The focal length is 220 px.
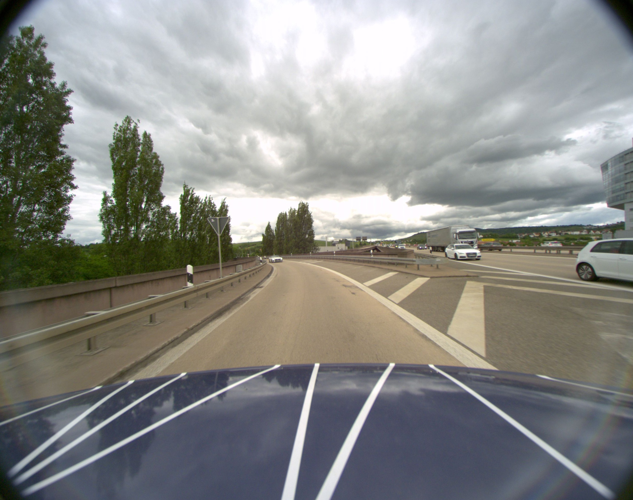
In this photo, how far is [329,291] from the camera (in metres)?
9.73

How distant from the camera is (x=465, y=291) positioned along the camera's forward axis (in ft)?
26.3

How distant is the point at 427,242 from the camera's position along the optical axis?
45686mm

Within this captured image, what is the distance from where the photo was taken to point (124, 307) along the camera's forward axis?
527 cm

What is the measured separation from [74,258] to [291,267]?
51.9 ft

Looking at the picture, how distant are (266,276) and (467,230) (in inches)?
1155

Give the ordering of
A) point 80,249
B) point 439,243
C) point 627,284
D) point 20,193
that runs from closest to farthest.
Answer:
point 627,284, point 20,193, point 80,249, point 439,243

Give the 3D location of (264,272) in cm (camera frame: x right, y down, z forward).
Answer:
(-444, 168, 1853)

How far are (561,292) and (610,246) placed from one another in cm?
233

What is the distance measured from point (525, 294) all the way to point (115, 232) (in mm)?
28782

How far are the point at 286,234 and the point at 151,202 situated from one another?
54.9 metres

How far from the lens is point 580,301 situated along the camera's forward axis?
19.6ft

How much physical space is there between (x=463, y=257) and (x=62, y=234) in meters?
28.3

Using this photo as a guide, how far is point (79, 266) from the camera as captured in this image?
13.5m

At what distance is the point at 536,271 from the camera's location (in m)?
12.2

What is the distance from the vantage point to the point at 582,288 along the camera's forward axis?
764 centimetres

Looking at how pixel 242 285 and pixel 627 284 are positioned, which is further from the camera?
pixel 242 285

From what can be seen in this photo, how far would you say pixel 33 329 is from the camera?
356 centimetres

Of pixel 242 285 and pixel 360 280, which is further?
pixel 360 280

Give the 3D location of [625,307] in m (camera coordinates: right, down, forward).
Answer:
(7.38, 1.32, 5.33)

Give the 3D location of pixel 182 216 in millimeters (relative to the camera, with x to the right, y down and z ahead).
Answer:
(-19924, -5238, 32681)

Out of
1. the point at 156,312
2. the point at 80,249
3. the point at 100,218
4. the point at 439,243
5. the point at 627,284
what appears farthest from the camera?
the point at 439,243

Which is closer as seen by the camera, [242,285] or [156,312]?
[156,312]
